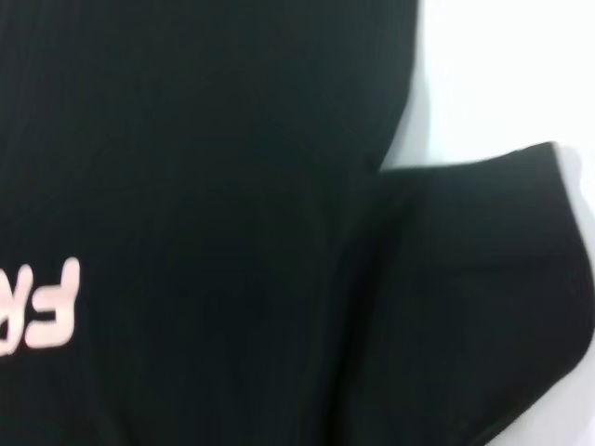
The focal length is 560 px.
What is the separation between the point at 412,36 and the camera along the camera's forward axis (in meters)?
0.279

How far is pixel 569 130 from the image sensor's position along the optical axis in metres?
0.231

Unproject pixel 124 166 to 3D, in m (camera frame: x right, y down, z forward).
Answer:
(-0.106, -0.034, 0.334)

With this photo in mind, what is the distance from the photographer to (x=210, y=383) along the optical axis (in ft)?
0.862

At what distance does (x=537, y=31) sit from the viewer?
25.1cm

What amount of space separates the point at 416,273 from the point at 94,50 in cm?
27.4

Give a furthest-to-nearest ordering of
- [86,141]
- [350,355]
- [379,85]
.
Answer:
[86,141], [379,85], [350,355]

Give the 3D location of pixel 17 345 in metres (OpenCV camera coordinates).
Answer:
(-0.162, 0.069, 0.323)

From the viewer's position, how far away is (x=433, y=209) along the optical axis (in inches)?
9.60

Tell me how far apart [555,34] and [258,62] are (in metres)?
0.151

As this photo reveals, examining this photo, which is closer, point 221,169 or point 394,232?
point 394,232

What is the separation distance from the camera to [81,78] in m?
0.378

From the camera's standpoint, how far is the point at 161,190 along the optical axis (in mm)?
316

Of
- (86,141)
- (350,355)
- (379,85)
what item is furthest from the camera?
(86,141)

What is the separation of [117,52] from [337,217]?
20.6 cm

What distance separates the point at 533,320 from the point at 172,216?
18.7cm

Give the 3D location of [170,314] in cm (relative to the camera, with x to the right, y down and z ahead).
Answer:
(-6.7, 4.6, 28.5)

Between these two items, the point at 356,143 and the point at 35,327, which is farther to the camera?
the point at 35,327

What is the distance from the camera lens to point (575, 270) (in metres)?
0.212

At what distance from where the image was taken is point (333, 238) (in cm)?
26.0

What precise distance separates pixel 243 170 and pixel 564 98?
0.154 m

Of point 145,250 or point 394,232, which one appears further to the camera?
point 145,250

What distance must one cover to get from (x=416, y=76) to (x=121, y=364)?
0.671ft
